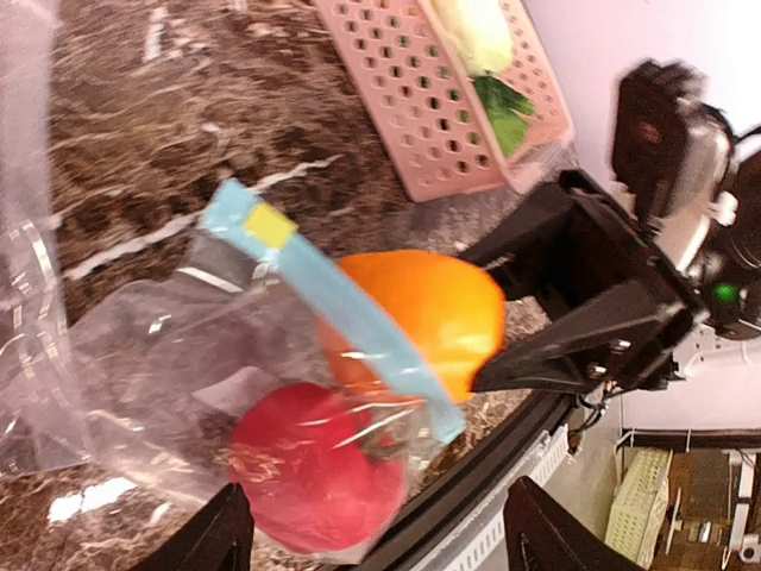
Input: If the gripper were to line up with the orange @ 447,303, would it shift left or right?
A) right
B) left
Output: A)
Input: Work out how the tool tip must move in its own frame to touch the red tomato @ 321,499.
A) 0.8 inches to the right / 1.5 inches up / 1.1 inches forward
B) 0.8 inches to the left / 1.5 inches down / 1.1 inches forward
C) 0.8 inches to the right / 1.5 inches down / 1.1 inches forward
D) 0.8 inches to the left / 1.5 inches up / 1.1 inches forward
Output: B)
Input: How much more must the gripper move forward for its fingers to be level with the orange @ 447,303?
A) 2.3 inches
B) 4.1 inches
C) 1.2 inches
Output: A)
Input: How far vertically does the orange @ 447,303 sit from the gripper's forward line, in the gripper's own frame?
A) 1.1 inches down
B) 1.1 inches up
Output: B)
